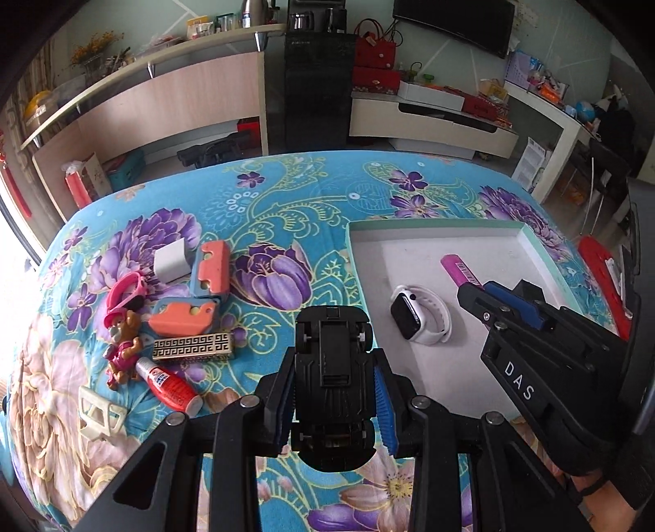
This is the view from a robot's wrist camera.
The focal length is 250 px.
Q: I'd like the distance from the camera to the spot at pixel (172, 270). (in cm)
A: Close to 23.6 centimeters.
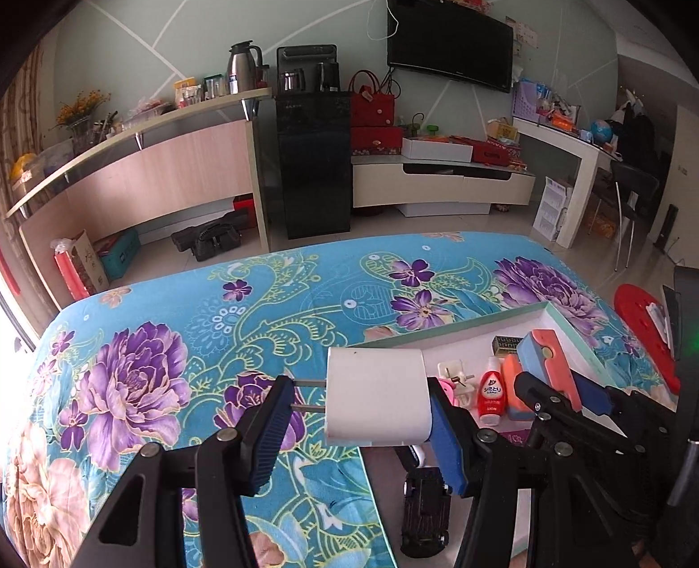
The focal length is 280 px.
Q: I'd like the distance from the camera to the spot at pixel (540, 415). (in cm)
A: Close to 9.6 centimeters.
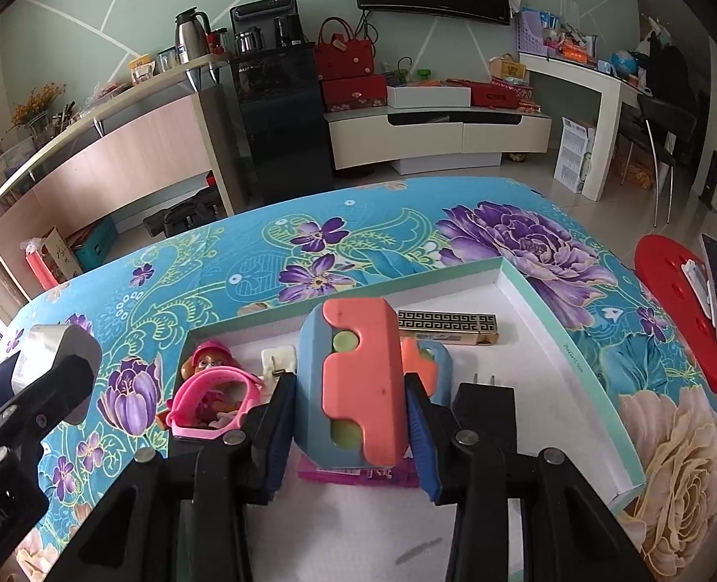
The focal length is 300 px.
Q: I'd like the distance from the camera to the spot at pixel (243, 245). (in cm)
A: Close to 34.8 centimeters.
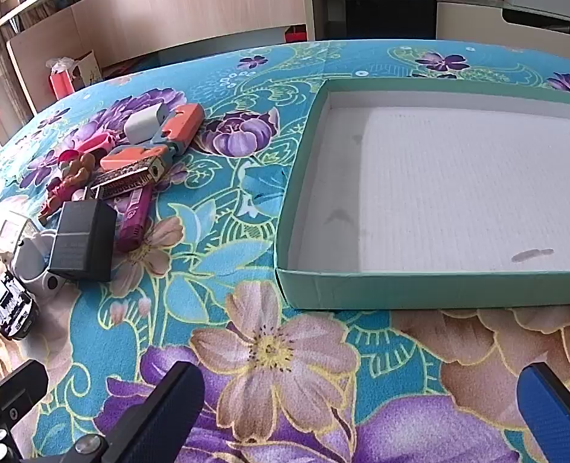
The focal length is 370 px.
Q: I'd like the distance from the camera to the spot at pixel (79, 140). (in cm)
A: Close to 43.0 centimeters.
